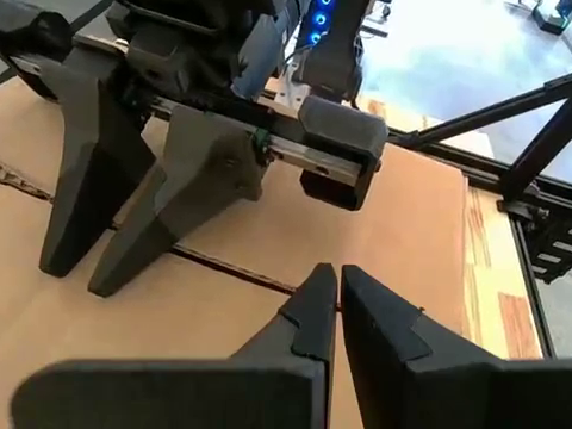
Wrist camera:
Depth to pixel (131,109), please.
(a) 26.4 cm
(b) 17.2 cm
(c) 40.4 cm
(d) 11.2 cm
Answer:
b
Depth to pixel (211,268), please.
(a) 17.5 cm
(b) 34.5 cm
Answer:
a
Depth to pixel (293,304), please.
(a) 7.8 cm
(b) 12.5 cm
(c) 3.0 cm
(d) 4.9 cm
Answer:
a
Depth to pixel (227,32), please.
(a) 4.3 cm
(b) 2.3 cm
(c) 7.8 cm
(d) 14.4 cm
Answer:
d
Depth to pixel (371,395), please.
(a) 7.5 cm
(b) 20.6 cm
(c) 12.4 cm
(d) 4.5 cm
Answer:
a
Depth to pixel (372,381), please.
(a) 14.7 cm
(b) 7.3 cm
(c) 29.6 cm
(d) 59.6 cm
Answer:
b
